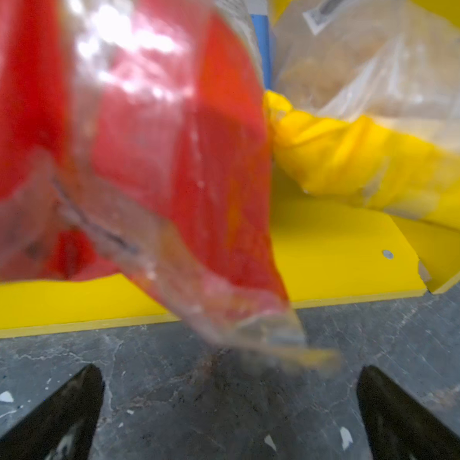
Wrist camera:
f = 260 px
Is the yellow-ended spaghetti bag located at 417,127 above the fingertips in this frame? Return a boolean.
true
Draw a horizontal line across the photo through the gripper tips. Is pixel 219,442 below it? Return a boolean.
true
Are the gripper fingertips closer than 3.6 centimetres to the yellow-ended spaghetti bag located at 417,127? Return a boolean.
false
